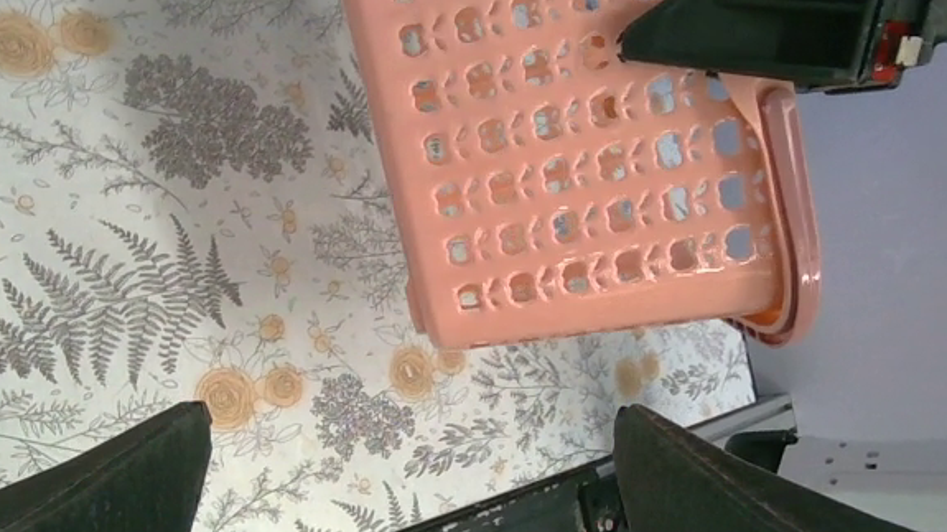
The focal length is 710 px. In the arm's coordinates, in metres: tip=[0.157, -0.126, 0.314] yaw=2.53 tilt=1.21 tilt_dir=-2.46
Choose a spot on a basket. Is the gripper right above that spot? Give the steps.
Basket: pixel (578, 172)
Going straight down, the gripper lands at: (93, 470)
Offset right in the picture ~ 0.123 m
Offset up in the picture ~ 0.116 m
Picture right, in the arm's axes = (cos(yaw), sin(yaw)) = (cos(2.53), sin(2.53)) = (-0.819, 0.574)
Picture up, in the arm's axes = (-sin(yaw), cos(yaw)) = (-0.574, -0.819)
Move = offset right * picture right + offset up * picture up = 0.123 * (-0.819, 0.574) + 0.116 * (-0.574, -0.819) = (-0.167, -0.024) m
New position = tip + move = (0.157, -0.126) + (-0.167, -0.024) = (-0.010, -0.150) m
Distance to move = sqrt((-0.167)**2 + (-0.024)**2) = 0.169 m
Lined up (within 0.02 m)? 0.169 >= 0.02, so no
